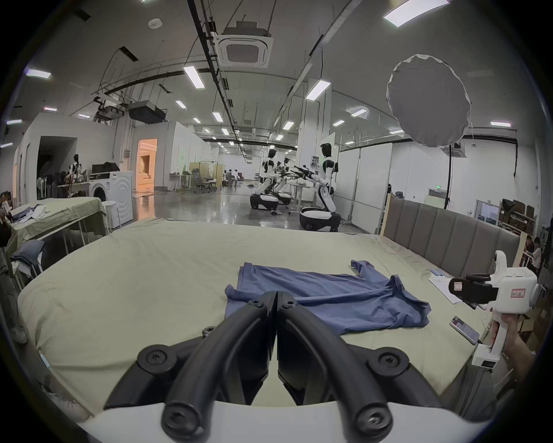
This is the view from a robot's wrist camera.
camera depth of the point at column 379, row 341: 28.0 centimeters
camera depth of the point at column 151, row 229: 80.4 centimeters
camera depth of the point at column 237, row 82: 533.1 centimeters
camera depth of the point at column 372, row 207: 282.3 centimeters
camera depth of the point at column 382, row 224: 126.3 centimeters
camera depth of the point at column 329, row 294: 46.2 centimeters
